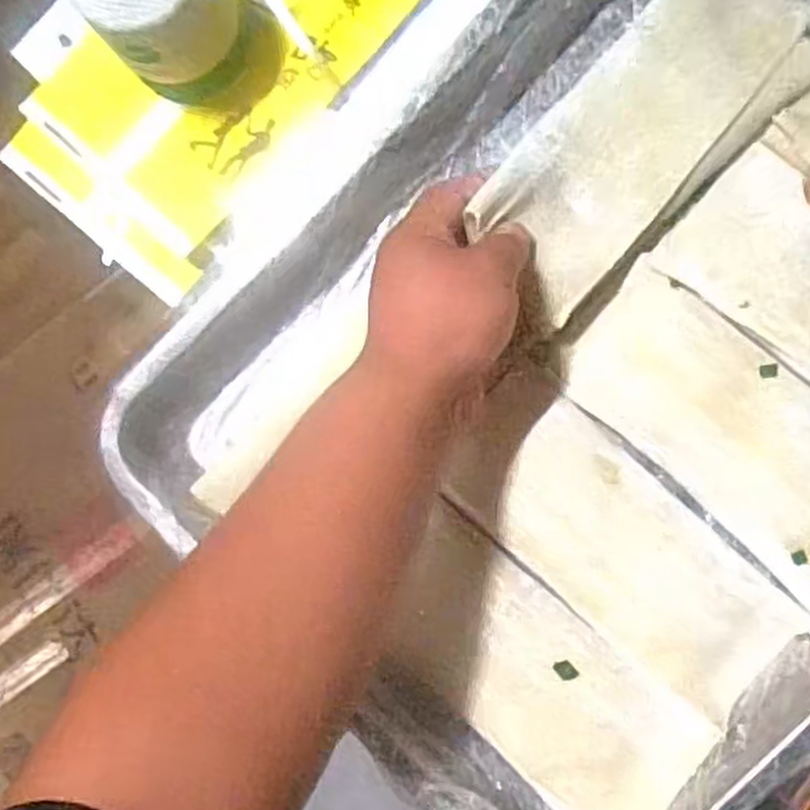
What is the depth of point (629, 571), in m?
0.429
